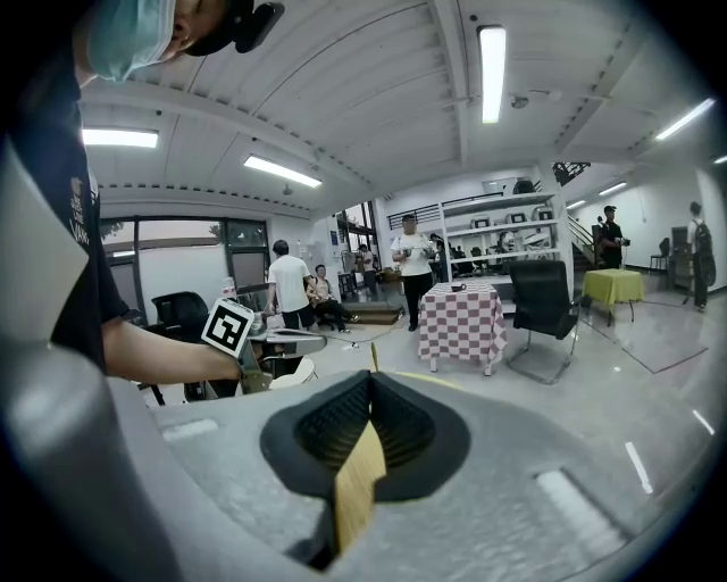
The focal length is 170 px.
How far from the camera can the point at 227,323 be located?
0.653 feet

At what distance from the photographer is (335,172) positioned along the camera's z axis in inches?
100.47

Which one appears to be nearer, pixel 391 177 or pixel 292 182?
pixel 292 182

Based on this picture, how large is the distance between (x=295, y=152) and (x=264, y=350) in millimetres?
2567

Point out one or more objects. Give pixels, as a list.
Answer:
- spoon handle (374, 355)

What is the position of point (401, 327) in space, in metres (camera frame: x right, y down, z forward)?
(0.605, 0.749, 2.919)

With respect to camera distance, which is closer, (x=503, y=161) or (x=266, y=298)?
(x=503, y=161)

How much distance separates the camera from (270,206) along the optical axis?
11.265ft

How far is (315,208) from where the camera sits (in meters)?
4.41

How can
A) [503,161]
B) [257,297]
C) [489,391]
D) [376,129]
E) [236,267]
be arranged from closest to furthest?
1. [489,391]
2. [376,129]
3. [503,161]
4. [236,267]
5. [257,297]

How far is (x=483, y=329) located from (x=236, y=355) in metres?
1.57

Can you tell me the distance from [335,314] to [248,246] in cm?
255.3

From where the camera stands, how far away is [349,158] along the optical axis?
2.51m

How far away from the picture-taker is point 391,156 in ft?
8.51

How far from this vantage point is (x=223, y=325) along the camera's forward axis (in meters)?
0.20

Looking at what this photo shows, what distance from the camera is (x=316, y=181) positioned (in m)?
2.36

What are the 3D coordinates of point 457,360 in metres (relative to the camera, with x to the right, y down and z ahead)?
(0.962, 0.808, 1.622)

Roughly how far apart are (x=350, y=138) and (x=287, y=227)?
2.69 metres
